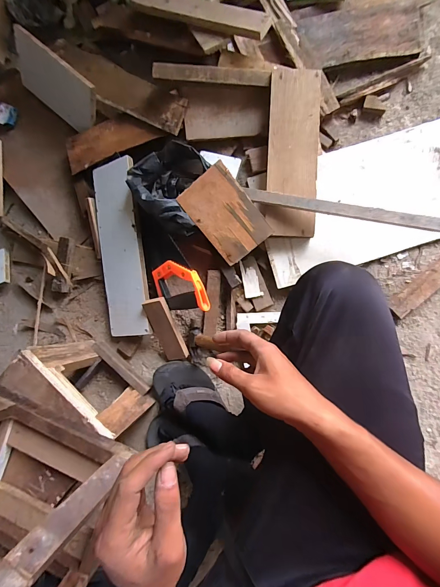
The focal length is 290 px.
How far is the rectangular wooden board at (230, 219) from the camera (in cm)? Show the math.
Edge pixels: (197, 179), (253, 249)
Physical size ≈ 19.3 cm
Apparent size = √((253 − 197)² + (249 − 179)²) = 90 px
Depth = focal length × physical size / apparent size = 290 × 19.3 / 90 = 62.2 cm
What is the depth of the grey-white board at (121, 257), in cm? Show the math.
Edge pixels: (111, 162), (132, 336)
Physical size ≈ 41.0 cm
Apparent size = √((132 − 111)² + (336 − 162)²) = 175 px
Depth = focal length × physical size / apparent size = 290 × 41.0 / 175 = 67.9 cm
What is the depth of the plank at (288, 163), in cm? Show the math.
Edge pixels: (297, 69), (288, 237)
Physical size ≈ 36.1 cm
Apparent size = √((297 − 288)² + (237 − 69)²) = 168 px
Depth = focal length × physical size / apparent size = 290 × 36.1 / 168 = 62.3 cm
